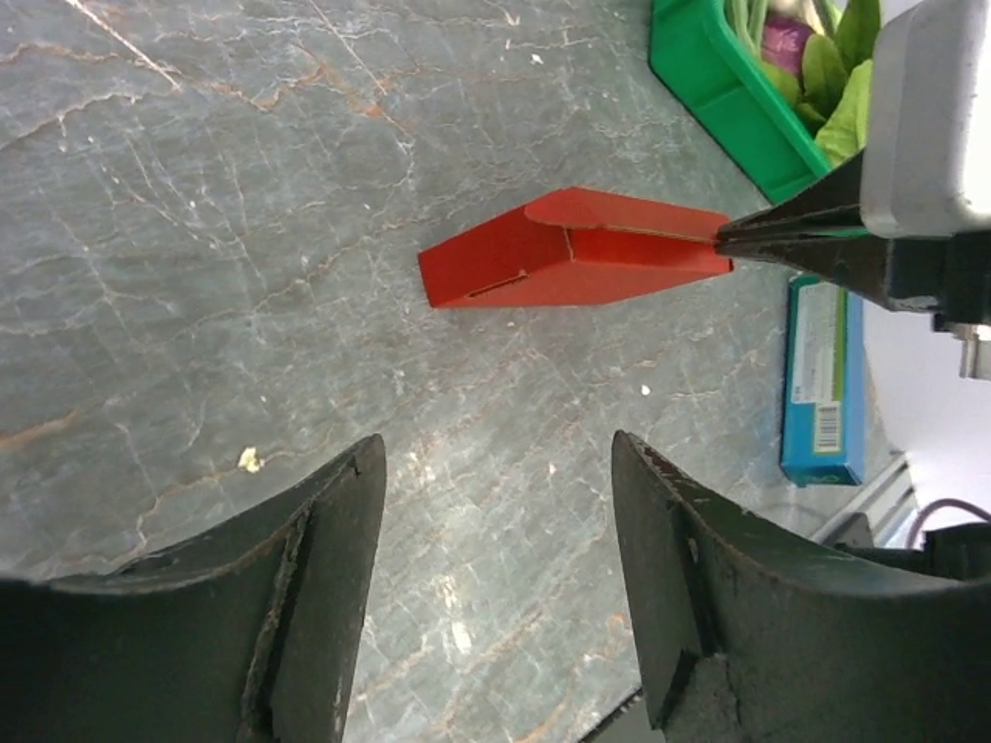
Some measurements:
Query: Robot self-check: advance 50 centimetres in gripper direction; still short of the box at (824, 380)? Write 1 for yes and 0 for no.
Result: 0
Query: Robot self-check: advance 20 centimetres in gripper direction; still short of the green crate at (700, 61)? Write 1 for yes and 0 for no.
Result: 1
Query: Could you work out how far sideways the hand has to go to line up with the green crate? Roughly is fine.
Result: 14 centimetres to the right
Query: Is the box at (824, 380) located at the right of the gripper, in this picture? Write 1 for yes and 0 for no.
Result: 1
